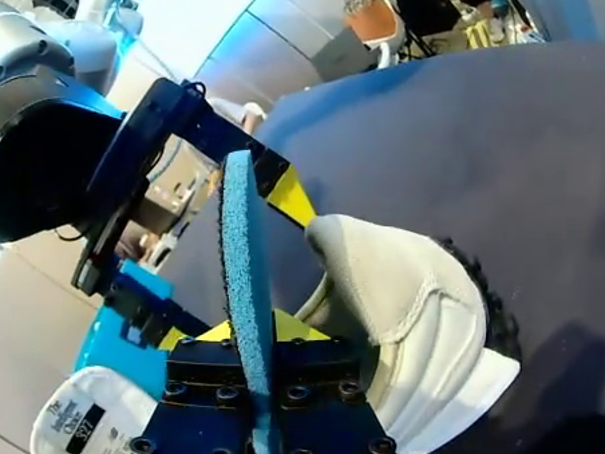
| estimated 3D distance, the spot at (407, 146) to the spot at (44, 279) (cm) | 258.5 |
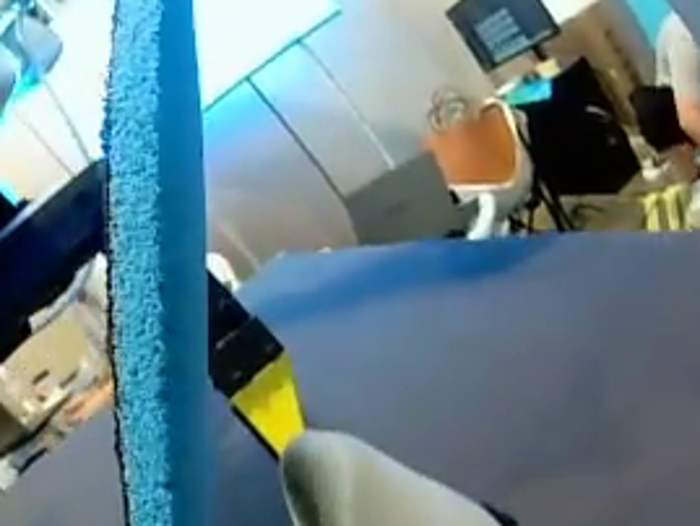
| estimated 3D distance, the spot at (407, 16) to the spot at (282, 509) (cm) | 246.9 |
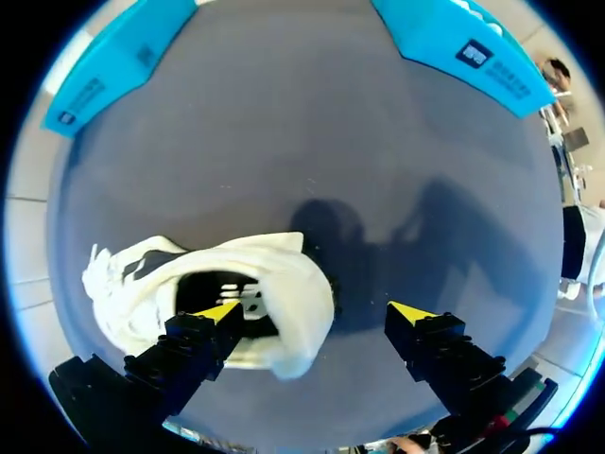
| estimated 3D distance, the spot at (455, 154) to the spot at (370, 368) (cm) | 28.2 |
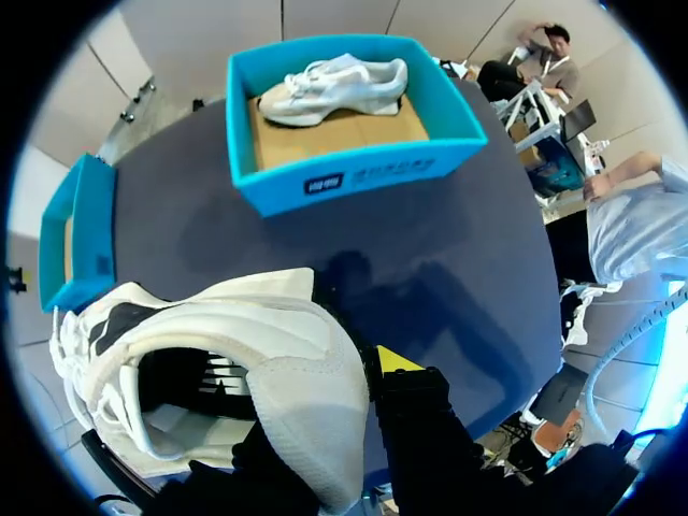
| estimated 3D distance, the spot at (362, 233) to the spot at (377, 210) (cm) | 5.1 |
